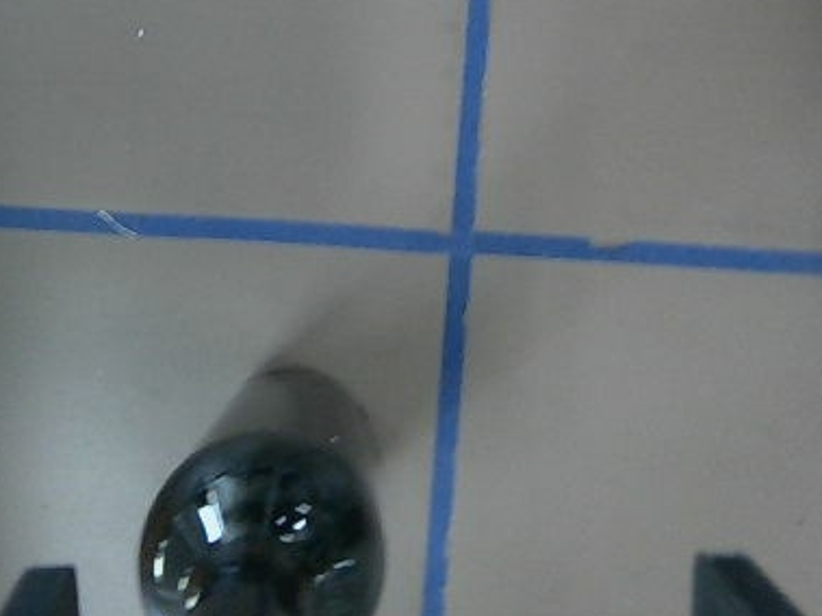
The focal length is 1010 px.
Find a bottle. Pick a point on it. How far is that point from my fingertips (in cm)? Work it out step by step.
Where the fingertips would meet: pixel (378, 573), depth ~ 16.0 cm
Bottle: pixel (263, 530), depth ~ 27.3 cm
Ahead = object depth - fingertip depth = 27.3 - 16.0 = 11.3 cm
Right of the fingertips ~ -2.3 cm
Down from the fingertips ~ 2.9 cm
Total distance = sqrt(ahead**2 + right**2 + down**2) = sqrt(11.3**2 + (-2.3)**2 + 2.9**2) = 11.9 cm
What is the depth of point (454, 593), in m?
0.44
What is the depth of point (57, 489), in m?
0.45
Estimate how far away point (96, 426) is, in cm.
44.9
